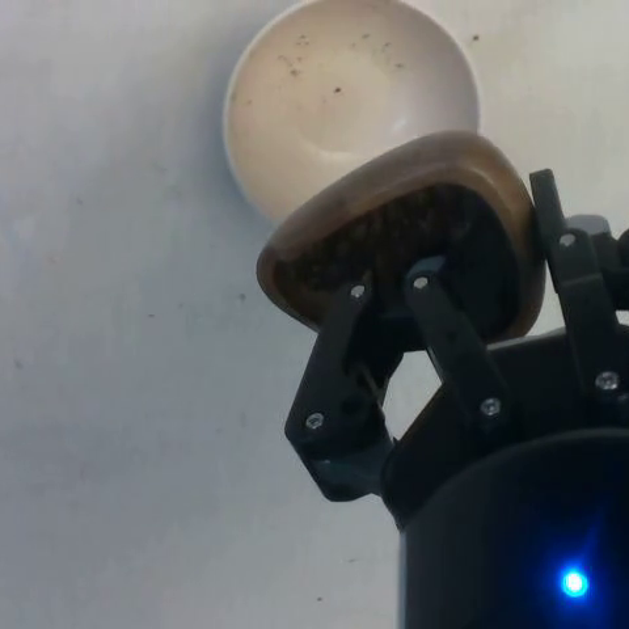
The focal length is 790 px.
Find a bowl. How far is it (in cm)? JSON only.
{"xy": [345, 79], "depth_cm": 40.4}
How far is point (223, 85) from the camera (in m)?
0.395
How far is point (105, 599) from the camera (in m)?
0.558
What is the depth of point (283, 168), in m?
0.400
